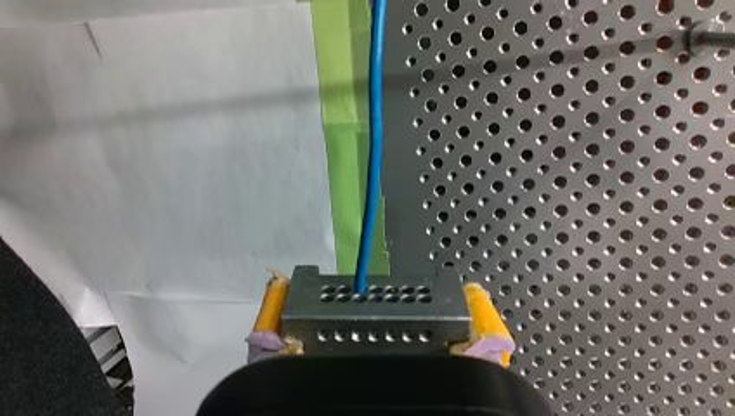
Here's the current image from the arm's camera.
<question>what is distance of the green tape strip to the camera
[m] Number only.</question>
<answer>0.355</answer>
